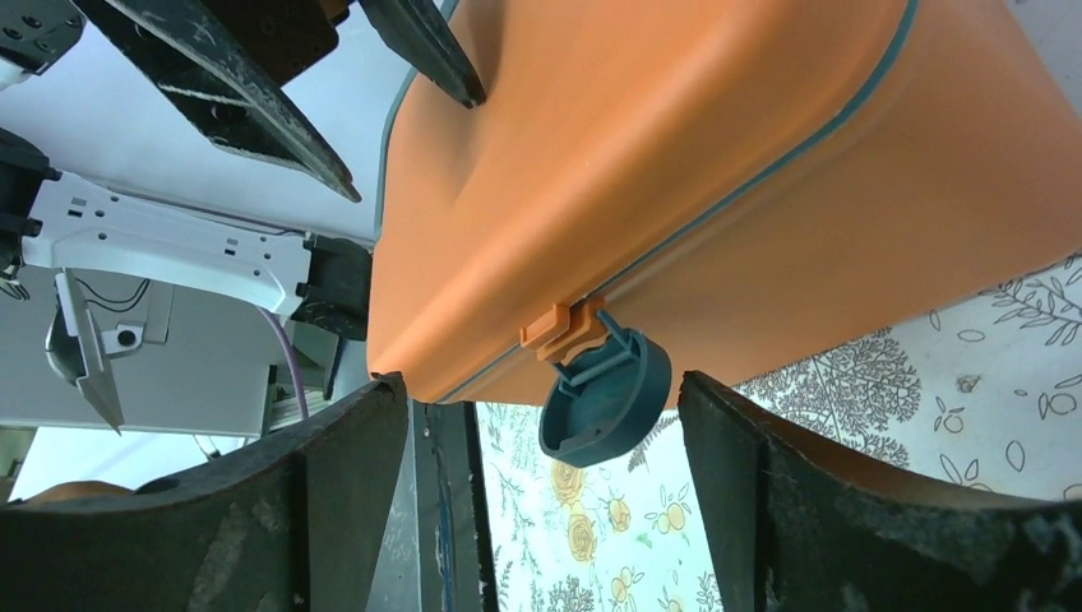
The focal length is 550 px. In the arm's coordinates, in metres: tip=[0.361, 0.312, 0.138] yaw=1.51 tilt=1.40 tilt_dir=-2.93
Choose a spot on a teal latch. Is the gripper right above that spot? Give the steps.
Teal latch: pixel (602, 389)
Spot straight below the gripper: (597, 388)
Error right in the picture: about 0.002 m
Error up in the picture: about -0.001 m
Picture right, in the arm's axes = (cos(yaw), sin(yaw)) = (cos(1.51), sin(1.51)) = (0.061, 0.998)
Picture up, in the arm's axes = (-sin(yaw), cos(yaw)) = (-0.998, 0.061)
Move = error right * picture right + error up * picture up = 0.002 * (0.061, 0.998) + (-0.001) * (-0.998, 0.061) = (0.001, 0.002) m
Goal = tip + move = (0.361, 0.312) + (0.001, 0.002) = (0.362, 0.314) m
Distance to move = sqrt(0.001^2 + 0.002^2) = 0.002 m
Lined up (within 0.02 m)? 0.002 < 0.02, so yes
